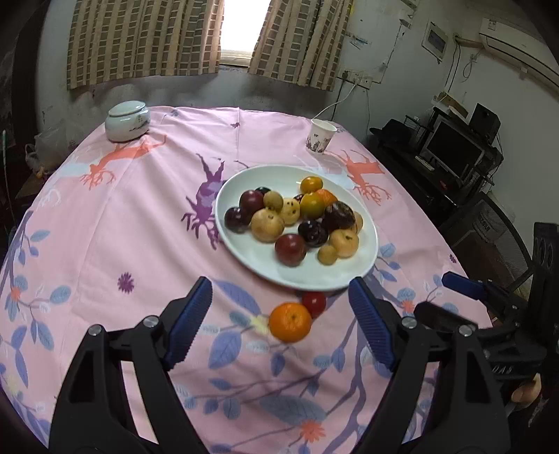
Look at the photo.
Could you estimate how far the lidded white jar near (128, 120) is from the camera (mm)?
392
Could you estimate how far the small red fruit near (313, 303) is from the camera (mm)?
226
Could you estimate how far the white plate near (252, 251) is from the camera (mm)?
278
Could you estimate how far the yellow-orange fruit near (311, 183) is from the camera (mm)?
374
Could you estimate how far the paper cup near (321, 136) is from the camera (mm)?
508
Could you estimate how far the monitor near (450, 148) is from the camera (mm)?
1081
